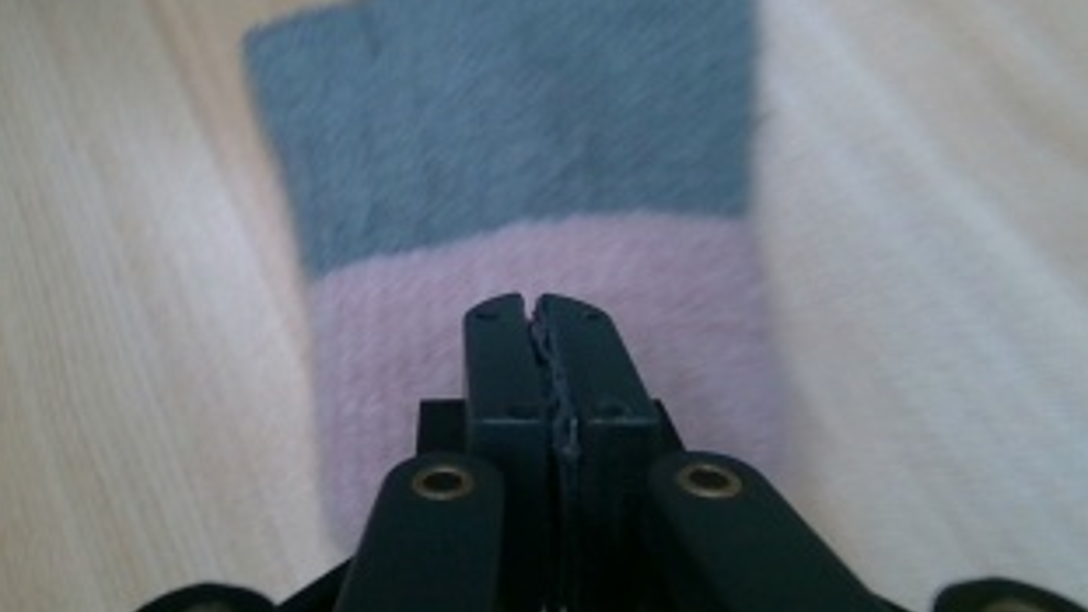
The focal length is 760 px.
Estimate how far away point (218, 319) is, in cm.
16.1
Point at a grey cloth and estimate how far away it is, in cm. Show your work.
Location: (523, 89)
Edges: (252, 84), (755, 48)
Size in the image = sqrt((755 - 252)^2 + (84 - 48)^2) = 504 px
True size ≈ 10.9 cm
Depth = focal length * true size / size in the image = 760 * 10.9 / 504 = 16.4 cm
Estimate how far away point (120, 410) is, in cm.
16.0
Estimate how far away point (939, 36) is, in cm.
14.9
